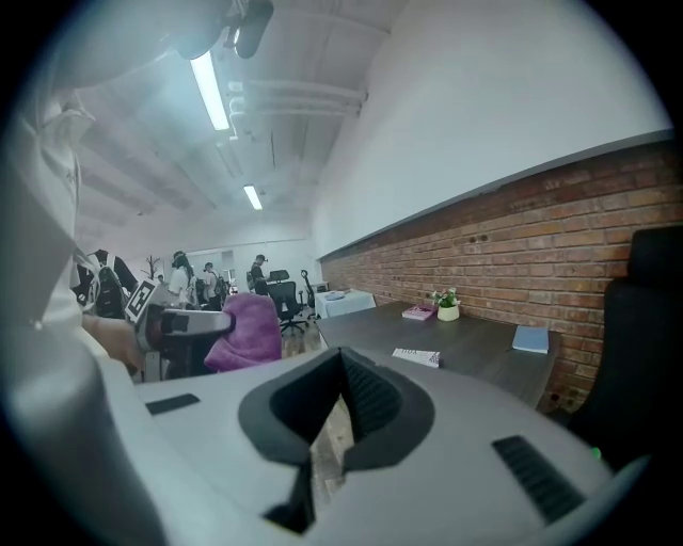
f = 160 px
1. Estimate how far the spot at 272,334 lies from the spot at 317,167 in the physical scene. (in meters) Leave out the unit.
3.38
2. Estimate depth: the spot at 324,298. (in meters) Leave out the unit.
2.01
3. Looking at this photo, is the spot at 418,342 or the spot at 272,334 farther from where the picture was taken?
spot at 418,342
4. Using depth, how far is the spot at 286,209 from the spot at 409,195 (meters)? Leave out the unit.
4.17
